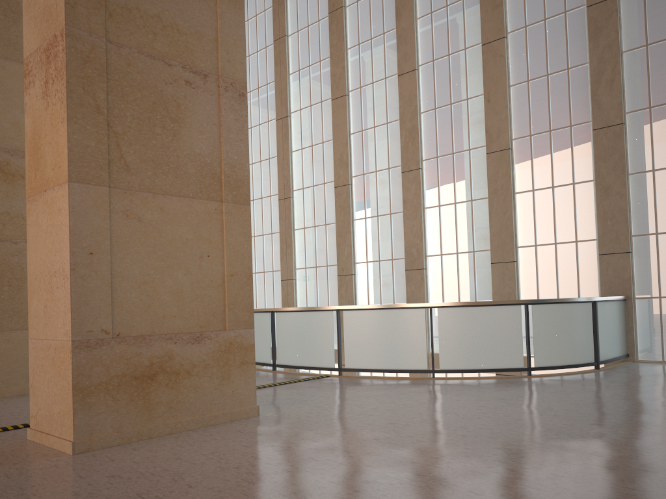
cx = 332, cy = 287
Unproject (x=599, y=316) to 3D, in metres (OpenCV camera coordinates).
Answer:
(6.51, 0.71, 14.07)

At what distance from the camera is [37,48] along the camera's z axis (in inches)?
322

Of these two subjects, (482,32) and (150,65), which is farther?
(482,32)

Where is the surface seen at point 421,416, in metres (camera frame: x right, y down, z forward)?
(1.38, 2.03, 9.02)

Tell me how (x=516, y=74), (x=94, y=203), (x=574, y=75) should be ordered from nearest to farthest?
(x=94, y=203) → (x=574, y=75) → (x=516, y=74)

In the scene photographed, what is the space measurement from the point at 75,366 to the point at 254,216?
63.7 ft

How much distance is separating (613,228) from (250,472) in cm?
1324

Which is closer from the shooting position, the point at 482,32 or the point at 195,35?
the point at 195,35

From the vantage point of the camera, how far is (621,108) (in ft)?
51.1

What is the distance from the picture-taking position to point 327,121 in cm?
2324

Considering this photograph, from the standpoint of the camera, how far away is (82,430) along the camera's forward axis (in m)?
7.46

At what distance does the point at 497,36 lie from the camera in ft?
59.2

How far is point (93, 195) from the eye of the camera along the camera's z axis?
7712mm

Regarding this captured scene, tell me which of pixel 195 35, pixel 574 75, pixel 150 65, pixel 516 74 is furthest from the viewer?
pixel 516 74

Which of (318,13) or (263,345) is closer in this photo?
(263,345)

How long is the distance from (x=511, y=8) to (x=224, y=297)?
14.4 m

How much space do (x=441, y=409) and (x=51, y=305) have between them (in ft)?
20.3

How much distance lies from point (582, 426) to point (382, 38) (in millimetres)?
17501

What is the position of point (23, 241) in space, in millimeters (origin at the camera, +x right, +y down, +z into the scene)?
(-7123, -1054, 13229)

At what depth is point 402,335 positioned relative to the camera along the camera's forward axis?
44.9 feet

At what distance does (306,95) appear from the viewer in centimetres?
2408

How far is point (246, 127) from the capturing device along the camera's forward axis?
969 cm

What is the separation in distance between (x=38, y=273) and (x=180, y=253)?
1.98 metres
